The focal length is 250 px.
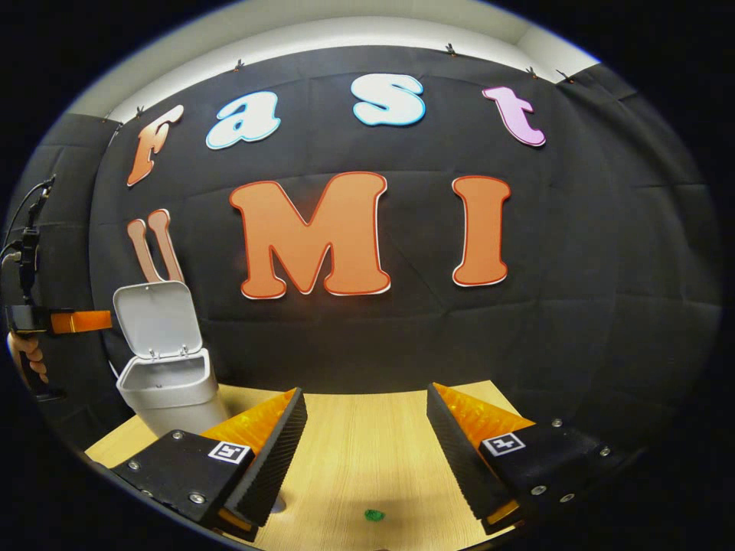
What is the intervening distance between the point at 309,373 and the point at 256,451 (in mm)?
639

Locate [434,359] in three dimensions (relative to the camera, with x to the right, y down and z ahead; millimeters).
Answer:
(187, 260, 629)

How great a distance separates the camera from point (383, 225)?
553mm

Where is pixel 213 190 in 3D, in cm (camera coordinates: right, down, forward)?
(-40.6, -26.4, 53.3)

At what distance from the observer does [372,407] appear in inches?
22.83

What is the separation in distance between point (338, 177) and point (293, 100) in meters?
0.307

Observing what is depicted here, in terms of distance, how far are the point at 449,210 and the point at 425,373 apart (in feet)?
1.642

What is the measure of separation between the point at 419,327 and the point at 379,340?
0.355ft

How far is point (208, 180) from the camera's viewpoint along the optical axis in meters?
0.526

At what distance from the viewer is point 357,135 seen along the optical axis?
50.7 centimetres

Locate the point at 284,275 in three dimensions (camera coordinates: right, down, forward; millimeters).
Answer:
(-201, 0, 576)

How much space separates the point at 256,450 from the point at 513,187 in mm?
714

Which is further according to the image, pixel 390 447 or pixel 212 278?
pixel 212 278

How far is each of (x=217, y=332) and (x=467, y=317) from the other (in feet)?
2.306

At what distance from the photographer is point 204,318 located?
59.4 cm

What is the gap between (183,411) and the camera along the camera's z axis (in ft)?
0.910

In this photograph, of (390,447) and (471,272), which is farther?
(471,272)

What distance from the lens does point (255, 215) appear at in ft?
1.780

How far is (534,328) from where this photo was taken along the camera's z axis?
1.999ft

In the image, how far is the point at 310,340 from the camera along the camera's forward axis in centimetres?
61.8
